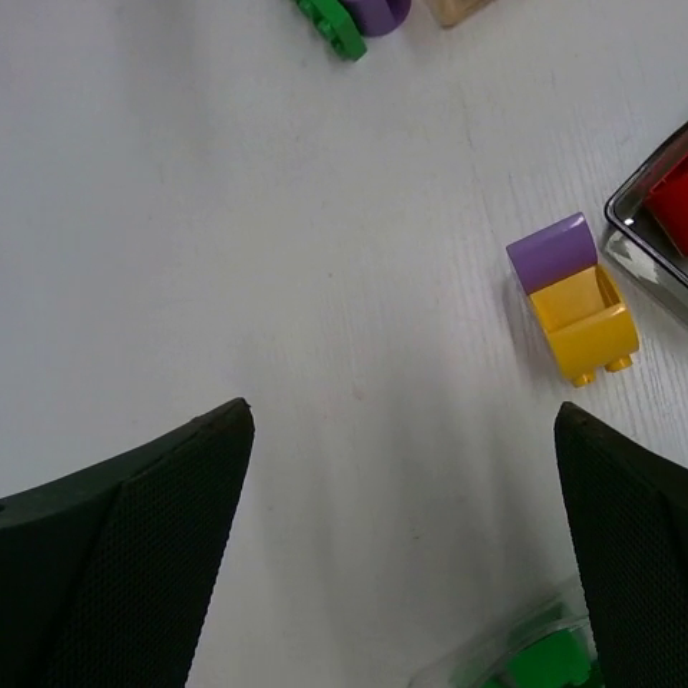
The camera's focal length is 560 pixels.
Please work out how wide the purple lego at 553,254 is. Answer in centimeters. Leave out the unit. 2.1
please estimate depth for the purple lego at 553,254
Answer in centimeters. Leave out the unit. 21.9
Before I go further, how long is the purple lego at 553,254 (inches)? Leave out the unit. 1.2
